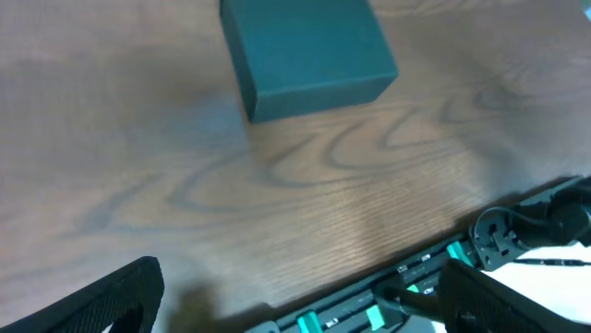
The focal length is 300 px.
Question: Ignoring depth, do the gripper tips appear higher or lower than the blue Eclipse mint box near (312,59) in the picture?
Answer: lower

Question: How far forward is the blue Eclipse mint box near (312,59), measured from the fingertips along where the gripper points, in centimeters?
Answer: 32.0cm

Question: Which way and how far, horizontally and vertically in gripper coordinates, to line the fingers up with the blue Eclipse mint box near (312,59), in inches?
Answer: right: 0.7in, then up: 1.1in

